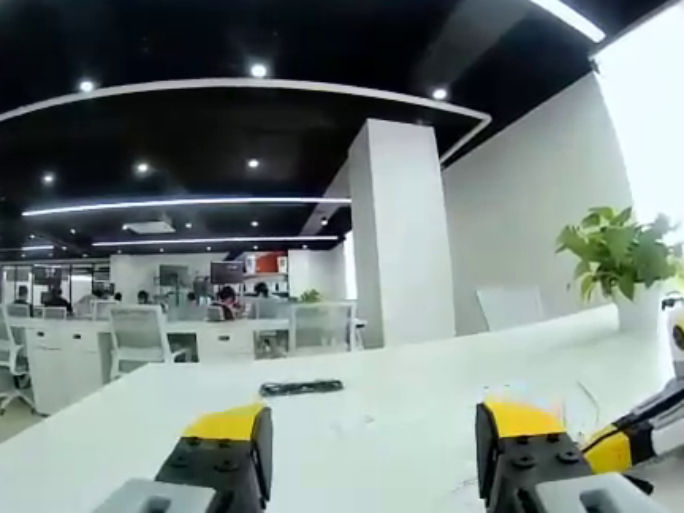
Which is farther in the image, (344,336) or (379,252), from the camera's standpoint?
(379,252)

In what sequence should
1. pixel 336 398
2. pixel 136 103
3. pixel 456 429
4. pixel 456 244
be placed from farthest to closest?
pixel 456 244 → pixel 136 103 → pixel 336 398 → pixel 456 429

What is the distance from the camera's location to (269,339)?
223.7cm

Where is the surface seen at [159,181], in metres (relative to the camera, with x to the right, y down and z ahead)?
(-2.530, -1.018, 4.039)

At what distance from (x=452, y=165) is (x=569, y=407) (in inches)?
157.28

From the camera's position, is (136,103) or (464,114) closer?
(136,103)

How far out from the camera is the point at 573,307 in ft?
7.298

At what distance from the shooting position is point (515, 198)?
114.61 inches

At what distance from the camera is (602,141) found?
1.901 meters

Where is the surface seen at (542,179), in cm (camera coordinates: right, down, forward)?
(178.7, -69.4, 256.8)

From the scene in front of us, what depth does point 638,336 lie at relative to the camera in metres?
0.530

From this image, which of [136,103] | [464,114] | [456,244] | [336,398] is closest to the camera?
[336,398]

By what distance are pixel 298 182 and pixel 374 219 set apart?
184.9 centimetres

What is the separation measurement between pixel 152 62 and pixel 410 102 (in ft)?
7.832

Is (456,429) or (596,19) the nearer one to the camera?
(456,429)

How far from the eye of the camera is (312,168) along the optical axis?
13.427 feet

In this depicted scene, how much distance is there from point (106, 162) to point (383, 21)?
3618 millimetres

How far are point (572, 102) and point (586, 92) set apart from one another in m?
0.177

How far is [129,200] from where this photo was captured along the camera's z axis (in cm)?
431.7

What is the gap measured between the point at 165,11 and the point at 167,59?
510mm

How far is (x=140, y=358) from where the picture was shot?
66.00 inches

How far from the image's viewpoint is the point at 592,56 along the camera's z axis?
1791mm

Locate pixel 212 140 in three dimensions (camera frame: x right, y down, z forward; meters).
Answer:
(-1.440, -1.271, 3.352)
